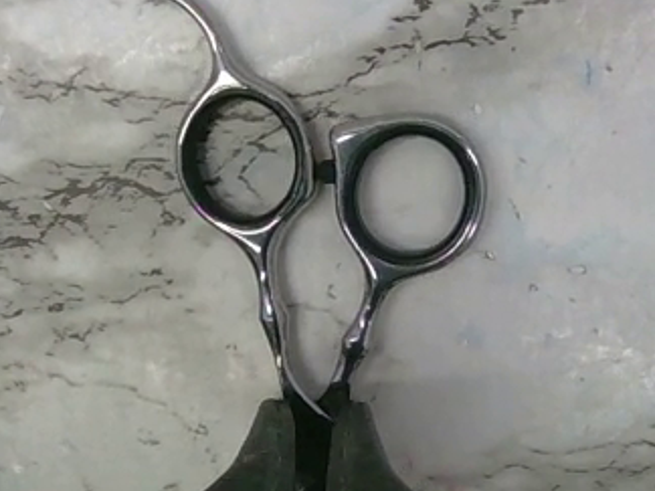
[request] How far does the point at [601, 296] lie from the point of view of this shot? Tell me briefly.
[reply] Roughly 5.5 inches.
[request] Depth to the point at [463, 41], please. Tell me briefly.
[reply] About 5.3 inches.
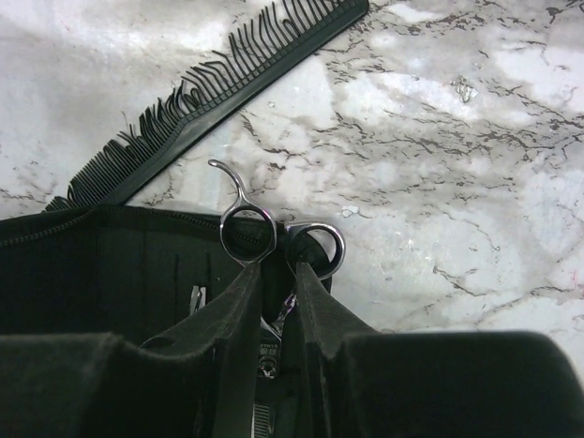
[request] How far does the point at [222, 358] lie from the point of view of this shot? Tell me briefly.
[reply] Roughly 2.7 inches.
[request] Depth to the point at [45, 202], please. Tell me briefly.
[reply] About 6.5 inches.
